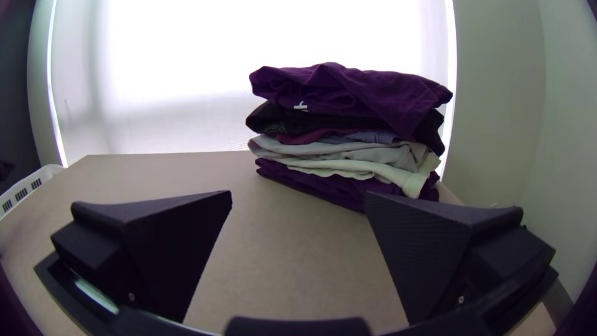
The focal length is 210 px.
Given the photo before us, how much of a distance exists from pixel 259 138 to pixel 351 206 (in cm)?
20.6

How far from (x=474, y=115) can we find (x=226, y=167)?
2.619 feet

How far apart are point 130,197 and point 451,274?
50.0cm

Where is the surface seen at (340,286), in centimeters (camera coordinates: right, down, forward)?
(4.3, 14.9, 18.2)

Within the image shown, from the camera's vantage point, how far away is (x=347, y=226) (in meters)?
0.274

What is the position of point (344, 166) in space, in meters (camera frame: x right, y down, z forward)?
(0.062, 0.033, 0.290)

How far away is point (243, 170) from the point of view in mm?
457

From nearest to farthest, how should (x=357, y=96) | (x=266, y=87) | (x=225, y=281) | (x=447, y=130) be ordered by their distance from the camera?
1. (x=225, y=281)
2. (x=357, y=96)
3. (x=266, y=87)
4. (x=447, y=130)

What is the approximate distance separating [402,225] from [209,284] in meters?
0.217

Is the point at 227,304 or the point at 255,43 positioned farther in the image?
the point at 255,43

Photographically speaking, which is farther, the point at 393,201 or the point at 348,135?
the point at 348,135

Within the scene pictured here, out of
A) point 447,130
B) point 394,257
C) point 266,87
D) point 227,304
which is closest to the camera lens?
point 394,257

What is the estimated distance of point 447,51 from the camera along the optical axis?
56.0 centimetres

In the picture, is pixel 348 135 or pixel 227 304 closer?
pixel 227 304

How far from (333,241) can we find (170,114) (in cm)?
63.4

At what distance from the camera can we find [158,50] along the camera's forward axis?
0.542 metres

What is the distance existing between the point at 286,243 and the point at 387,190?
5.67 inches

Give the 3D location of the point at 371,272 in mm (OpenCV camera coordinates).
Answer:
(80, 143, 194)

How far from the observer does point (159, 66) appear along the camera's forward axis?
560mm

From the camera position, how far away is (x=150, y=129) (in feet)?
2.057

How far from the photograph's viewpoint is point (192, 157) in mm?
535

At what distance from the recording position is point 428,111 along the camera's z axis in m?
0.217

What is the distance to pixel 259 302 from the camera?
0.167 metres
